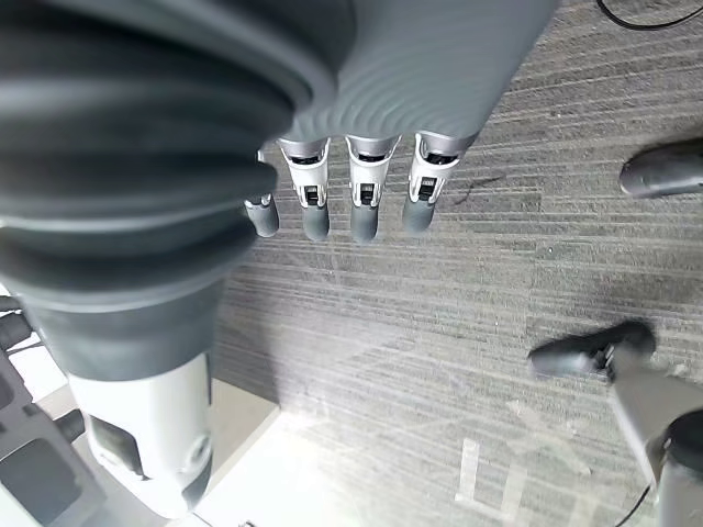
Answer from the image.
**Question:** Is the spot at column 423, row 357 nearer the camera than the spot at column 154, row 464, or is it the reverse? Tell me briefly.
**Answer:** Looks like the spot at column 154, row 464.

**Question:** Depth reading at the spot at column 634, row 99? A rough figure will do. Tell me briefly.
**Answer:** 0.45 meters.

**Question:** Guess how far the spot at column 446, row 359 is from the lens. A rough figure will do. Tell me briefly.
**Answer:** Estimated at 0.79 meters.

